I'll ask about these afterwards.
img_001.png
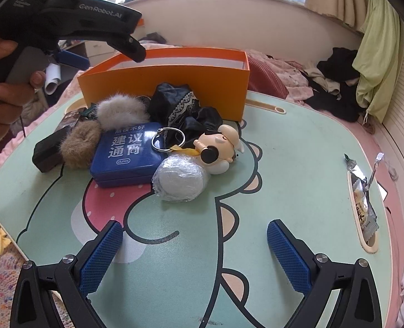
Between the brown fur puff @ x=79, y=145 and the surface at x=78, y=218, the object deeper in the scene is the brown fur puff @ x=79, y=145.
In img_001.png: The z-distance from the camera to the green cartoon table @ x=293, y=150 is 175mm.
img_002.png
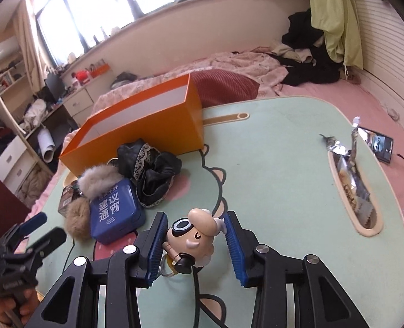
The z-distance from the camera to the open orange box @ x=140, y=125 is 188mm.
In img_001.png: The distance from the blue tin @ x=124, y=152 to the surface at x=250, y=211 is 112mm.
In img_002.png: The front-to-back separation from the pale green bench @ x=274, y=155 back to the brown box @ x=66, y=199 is 31mm.
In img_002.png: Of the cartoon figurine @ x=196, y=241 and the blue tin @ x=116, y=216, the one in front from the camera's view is the cartoon figurine.
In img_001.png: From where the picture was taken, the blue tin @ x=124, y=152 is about 134mm away.
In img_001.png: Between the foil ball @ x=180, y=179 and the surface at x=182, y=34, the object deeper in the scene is the surface at x=182, y=34.
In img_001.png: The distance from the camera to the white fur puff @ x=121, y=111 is 147mm.
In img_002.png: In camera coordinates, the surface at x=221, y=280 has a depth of 106mm.
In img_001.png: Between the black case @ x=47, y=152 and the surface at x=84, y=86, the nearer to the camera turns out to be the black case @ x=47, y=152.
